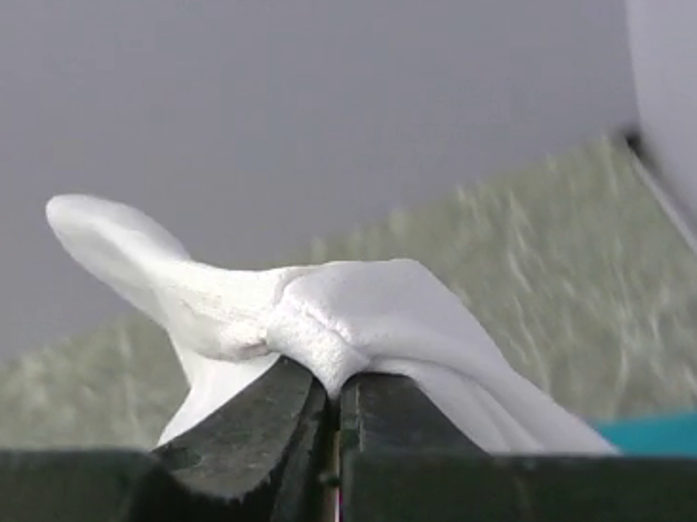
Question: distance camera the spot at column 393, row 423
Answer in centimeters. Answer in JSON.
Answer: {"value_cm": 8.6}

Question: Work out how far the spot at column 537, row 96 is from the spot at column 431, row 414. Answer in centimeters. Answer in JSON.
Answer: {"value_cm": 70.1}

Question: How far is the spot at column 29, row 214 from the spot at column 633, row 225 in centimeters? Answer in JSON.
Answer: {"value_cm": 57.7}

